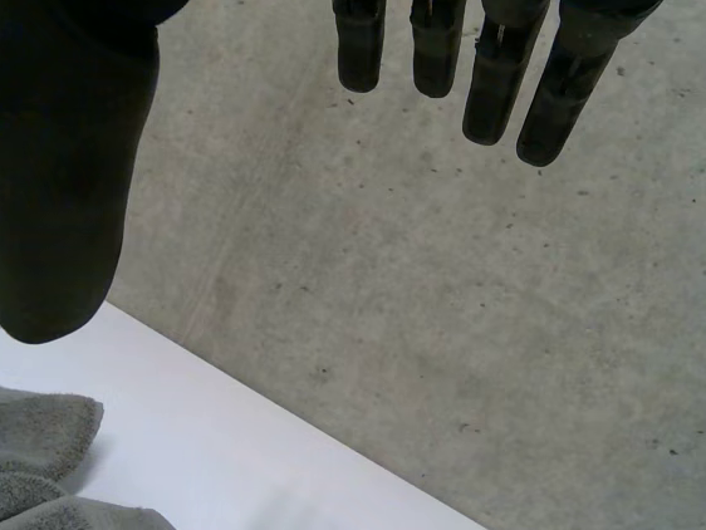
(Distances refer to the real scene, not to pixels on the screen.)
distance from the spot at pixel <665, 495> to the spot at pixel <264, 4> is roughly 0.830 metres
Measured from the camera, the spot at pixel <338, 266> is 0.684 metres away.
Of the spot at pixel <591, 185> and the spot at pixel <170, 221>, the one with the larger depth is the spot at pixel <170, 221>.
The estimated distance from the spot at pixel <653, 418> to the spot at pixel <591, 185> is 0.299 metres.
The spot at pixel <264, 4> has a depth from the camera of 0.685 metres.
